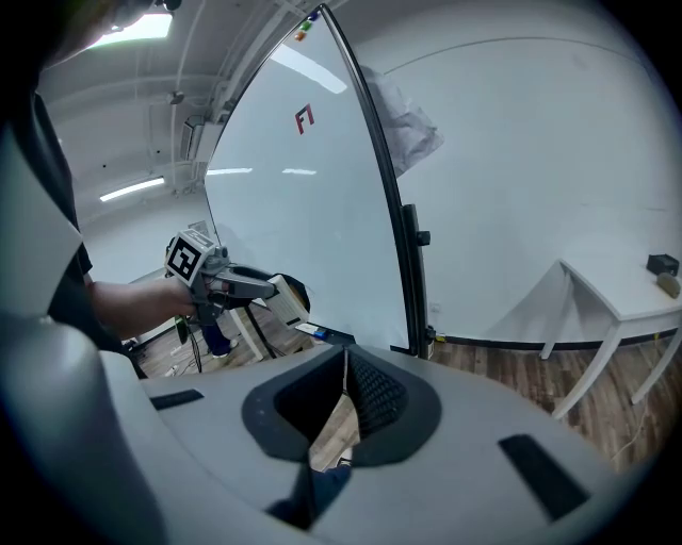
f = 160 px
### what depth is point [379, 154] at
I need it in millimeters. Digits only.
228

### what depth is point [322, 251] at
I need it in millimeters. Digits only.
391

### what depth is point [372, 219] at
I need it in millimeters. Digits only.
285

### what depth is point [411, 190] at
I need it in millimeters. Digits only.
926

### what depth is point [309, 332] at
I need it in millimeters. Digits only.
511

